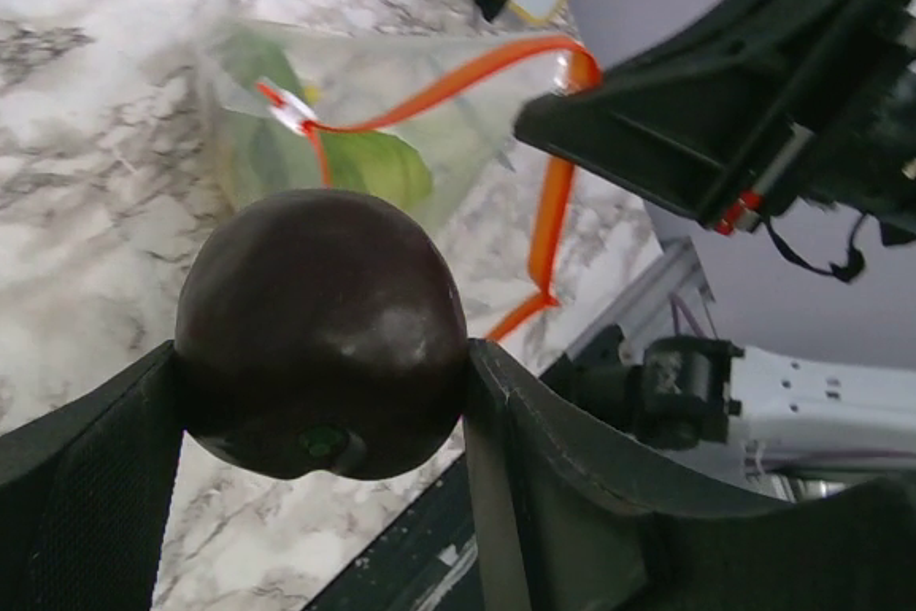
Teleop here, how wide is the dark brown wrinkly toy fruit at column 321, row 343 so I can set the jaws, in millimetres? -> Probably around 55 millimetres.
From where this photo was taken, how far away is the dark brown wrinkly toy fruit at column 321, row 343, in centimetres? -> Close to 11.8 centimetres.
